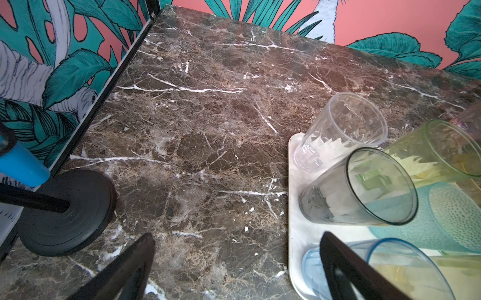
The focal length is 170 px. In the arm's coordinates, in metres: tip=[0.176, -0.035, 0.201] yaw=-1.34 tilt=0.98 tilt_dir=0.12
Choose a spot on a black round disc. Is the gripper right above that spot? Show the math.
Black round disc: pixel (54, 234)
Going straight down, the gripper lands at: (215, 243)
Gap right in the picture ≈ -0.219 m
Gap up in the picture ≈ 0.010 m
Picture right, in the arm's axes = (cos(yaw), sin(yaw)) = (cos(-1.34), sin(-1.34)) = (0.229, -0.973)
Picture up, in the arm's axes = (-sin(yaw), cos(yaw)) = (0.973, 0.229)
Move = gap right × picture right + gap up × picture up = -0.219 × (0.229, -0.973) + 0.010 × (0.973, 0.229) = (-0.040, 0.215) m
New position = tip + move = (0.176, -0.035) + (-0.040, 0.215) = (0.136, 0.180) m
Length of the move = √((-0.040)² + 0.215²) = 0.219 m
Lined up (within 0.02 m)? 0.219 ≥ 0.02, so no
